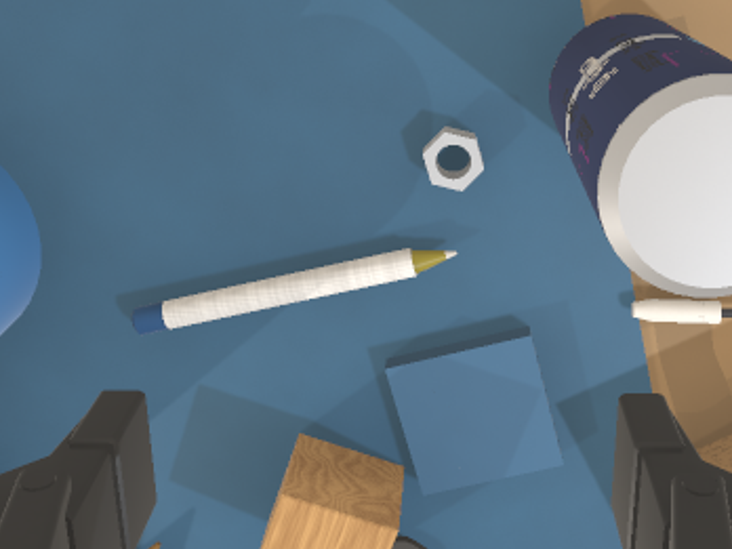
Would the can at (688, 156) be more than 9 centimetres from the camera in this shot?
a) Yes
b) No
a

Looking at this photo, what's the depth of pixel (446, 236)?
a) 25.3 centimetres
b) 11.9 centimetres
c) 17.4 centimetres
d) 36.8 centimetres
d

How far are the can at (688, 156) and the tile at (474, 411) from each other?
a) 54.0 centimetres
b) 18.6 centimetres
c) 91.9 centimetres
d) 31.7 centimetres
b

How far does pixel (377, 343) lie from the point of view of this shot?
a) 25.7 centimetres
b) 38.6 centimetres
b

